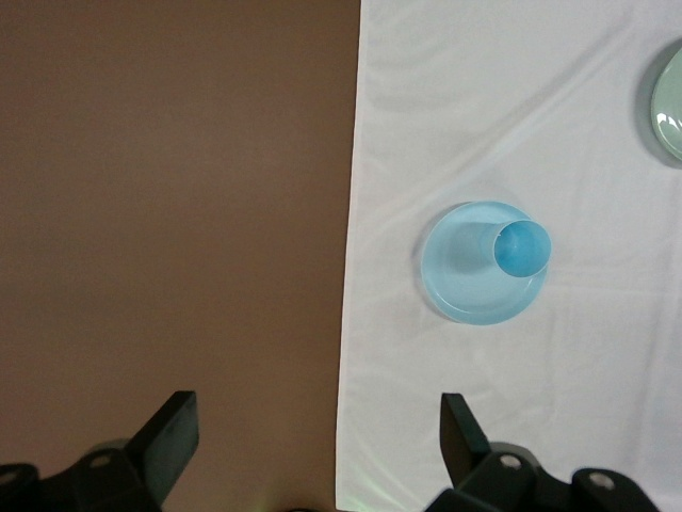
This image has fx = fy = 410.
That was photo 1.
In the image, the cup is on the right.
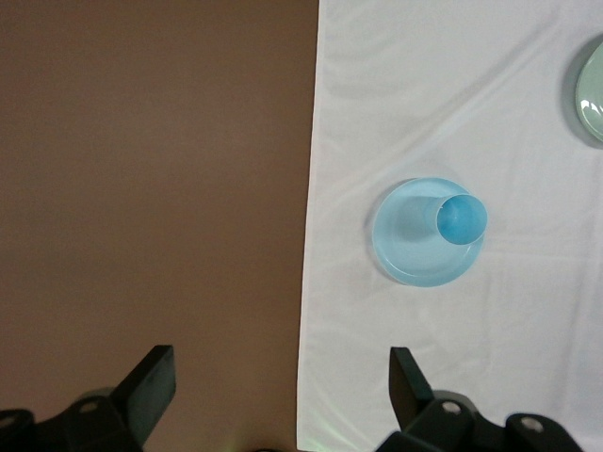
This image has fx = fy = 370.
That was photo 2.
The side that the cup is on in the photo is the right.
